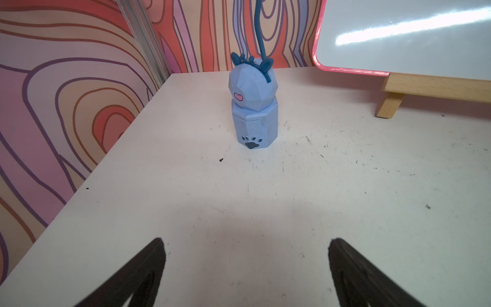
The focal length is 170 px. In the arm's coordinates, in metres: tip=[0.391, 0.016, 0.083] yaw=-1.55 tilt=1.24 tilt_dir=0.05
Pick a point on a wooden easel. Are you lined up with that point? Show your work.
Wooden easel: pixel (447, 91)
Going straight down, the gripper lands at: (254, 276)
Offset right in the picture: about 0.222 m
Offset up in the picture: about 0.143 m
Picture right, in the arm's axes = (cos(yaw), sin(yaw)) = (cos(-1.55), sin(-1.55)) = (0.021, -1.000)
Picture up, in the arm's axes = (-sin(yaw), cos(yaw)) = (1.000, 0.021)
Move = offset right * picture right + offset up * picture up = 0.222 * (0.021, -1.000) + 0.143 * (1.000, 0.021) = (0.148, -0.219) m
Goal = tip + move = (0.391, 0.016) + (0.148, -0.219) = (0.539, -0.203) m
Distance to move = sqrt(0.148^2 + (-0.219)^2) = 0.264 m
Lined up (within 0.02 m)? 0.264 >= 0.02, so no
